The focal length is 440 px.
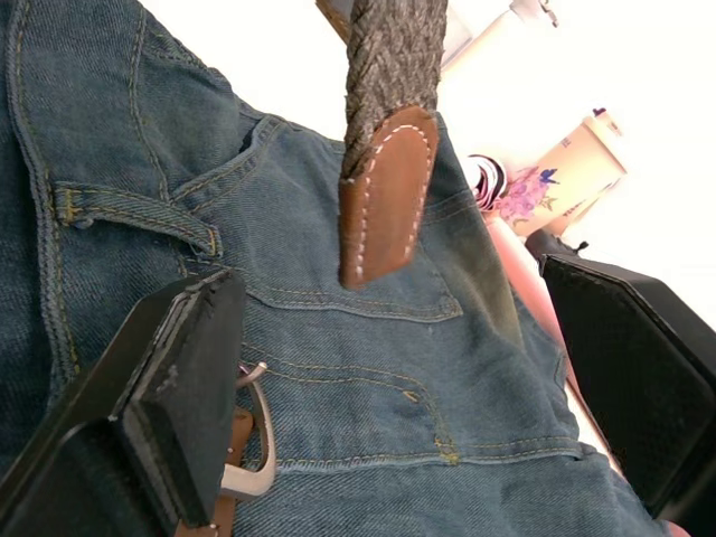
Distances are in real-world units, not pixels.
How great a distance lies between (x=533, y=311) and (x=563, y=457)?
0.218 m

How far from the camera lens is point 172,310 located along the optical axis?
0.072m

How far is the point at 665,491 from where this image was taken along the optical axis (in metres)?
0.064

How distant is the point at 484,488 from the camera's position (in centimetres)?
20.1

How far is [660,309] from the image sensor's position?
2.71 inches

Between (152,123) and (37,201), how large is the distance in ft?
0.217

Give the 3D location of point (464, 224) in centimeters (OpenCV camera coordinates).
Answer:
(8.0, -2.8, 33.3)

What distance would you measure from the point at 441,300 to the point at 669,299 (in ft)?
0.721

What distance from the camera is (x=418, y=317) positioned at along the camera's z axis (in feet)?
0.840

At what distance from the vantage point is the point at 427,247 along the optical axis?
0.330 metres

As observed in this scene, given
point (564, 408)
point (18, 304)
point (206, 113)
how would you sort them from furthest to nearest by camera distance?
point (564, 408) → point (206, 113) → point (18, 304)

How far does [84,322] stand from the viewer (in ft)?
0.365

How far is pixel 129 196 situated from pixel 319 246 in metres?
0.102

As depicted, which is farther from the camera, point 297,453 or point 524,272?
point 524,272

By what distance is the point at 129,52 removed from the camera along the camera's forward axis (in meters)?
0.178

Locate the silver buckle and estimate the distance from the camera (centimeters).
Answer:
[254,449], 12.2 centimeters

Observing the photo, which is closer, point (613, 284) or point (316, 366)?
point (613, 284)

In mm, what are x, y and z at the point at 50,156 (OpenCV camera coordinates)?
(-93, -32, 132)
